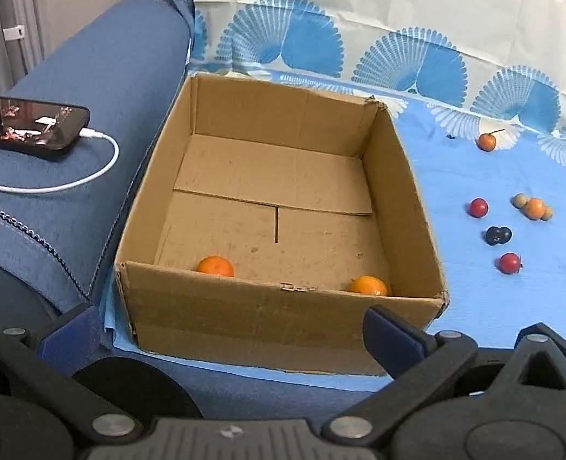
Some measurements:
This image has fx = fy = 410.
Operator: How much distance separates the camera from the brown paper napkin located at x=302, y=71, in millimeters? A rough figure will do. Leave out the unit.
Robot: not visible
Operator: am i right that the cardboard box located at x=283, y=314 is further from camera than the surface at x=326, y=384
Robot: no
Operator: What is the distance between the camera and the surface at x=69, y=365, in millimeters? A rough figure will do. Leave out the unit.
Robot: 107
